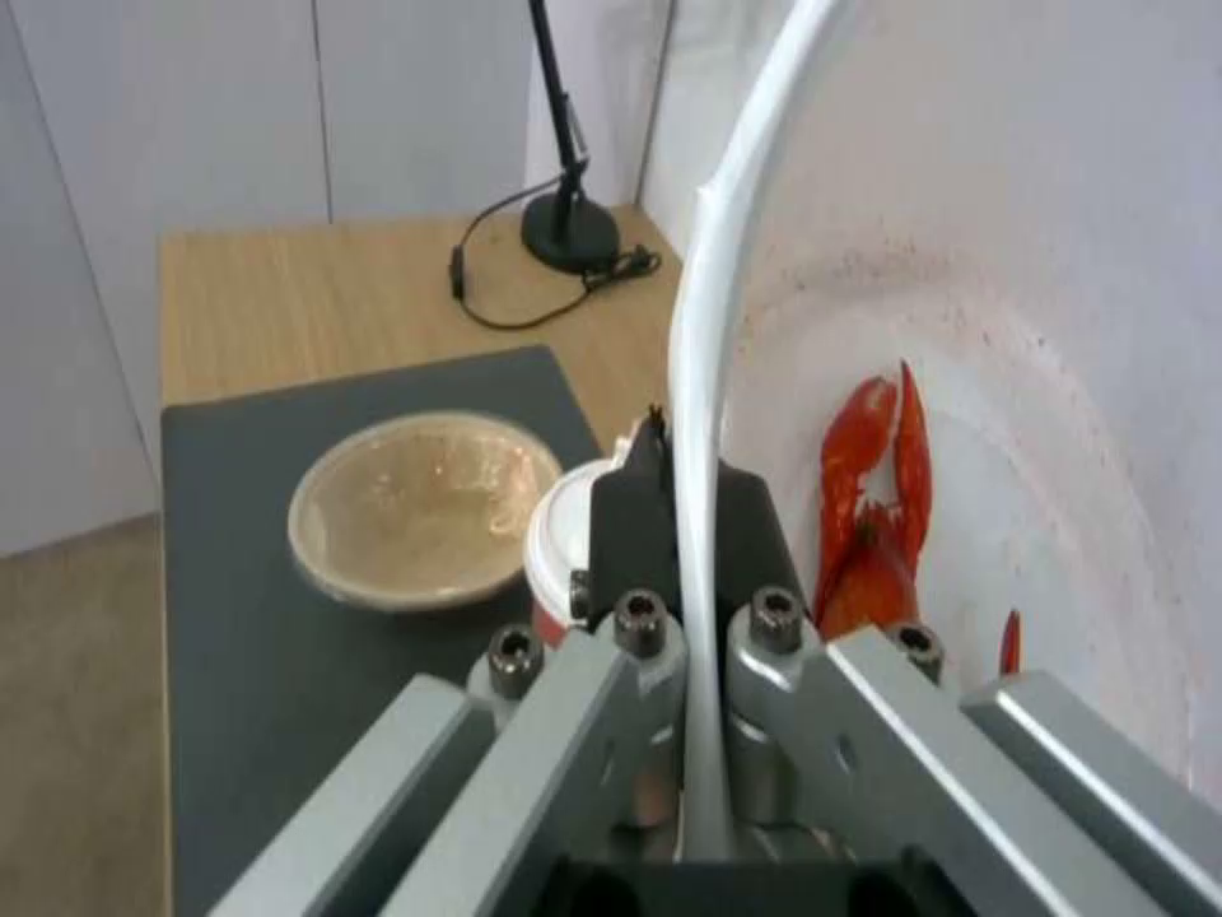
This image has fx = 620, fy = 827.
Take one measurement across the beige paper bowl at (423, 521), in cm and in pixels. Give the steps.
Physical span ≈ 14.8 cm
Edges: (423, 414), (423, 609)
Span in pixels = 609 − 414 = 195 px
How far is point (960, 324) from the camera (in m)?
0.18
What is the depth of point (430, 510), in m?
0.54
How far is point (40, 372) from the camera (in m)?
1.13
